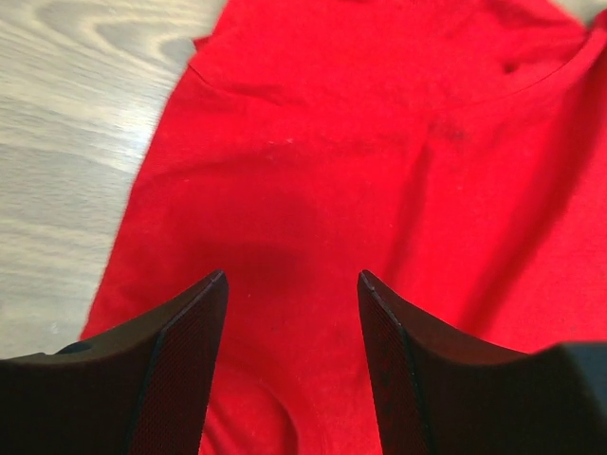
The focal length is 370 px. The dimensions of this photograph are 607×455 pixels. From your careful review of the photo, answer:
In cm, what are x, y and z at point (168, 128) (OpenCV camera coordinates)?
(-6.2, -4.7, 16.8)

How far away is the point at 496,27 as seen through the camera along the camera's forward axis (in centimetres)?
18.3

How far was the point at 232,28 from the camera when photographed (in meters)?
0.166

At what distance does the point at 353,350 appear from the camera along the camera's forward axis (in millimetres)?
195

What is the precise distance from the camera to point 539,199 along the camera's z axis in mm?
200

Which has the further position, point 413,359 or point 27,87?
point 27,87

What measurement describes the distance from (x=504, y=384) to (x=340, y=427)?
179mm

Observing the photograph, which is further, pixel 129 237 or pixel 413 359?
pixel 129 237

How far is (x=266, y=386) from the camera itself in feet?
0.608

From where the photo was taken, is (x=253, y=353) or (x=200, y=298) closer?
(x=200, y=298)

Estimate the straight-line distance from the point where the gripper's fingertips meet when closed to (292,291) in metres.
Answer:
0.038

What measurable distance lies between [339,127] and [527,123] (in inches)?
3.96

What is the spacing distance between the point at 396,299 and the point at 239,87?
0.118 metres

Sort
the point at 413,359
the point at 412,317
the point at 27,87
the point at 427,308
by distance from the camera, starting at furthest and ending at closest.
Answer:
the point at 427,308, the point at 27,87, the point at 412,317, the point at 413,359

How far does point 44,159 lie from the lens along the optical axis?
0.163 metres

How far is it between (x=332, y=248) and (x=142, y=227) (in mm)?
91

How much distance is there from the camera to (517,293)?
0.203 metres

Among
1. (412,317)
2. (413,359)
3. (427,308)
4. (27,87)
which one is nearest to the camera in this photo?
(413,359)

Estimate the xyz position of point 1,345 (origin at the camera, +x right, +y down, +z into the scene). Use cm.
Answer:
(-14.1, 5.3, 17.0)

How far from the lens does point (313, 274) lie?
0.186m

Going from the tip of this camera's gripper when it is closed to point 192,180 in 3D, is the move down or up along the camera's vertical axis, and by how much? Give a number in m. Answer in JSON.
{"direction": "up", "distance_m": 0.042}

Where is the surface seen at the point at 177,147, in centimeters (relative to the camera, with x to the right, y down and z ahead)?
(-5.8, -3.9, 16.9)

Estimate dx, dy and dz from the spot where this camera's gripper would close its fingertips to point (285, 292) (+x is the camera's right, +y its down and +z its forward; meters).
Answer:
(-0.004, 0.011, 0.036)

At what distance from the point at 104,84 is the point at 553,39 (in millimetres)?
218

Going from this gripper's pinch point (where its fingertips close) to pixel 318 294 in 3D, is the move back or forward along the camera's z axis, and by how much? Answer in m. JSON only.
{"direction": "forward", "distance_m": 0.039}

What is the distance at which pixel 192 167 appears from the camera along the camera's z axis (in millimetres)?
170

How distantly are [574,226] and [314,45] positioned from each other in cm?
17.1
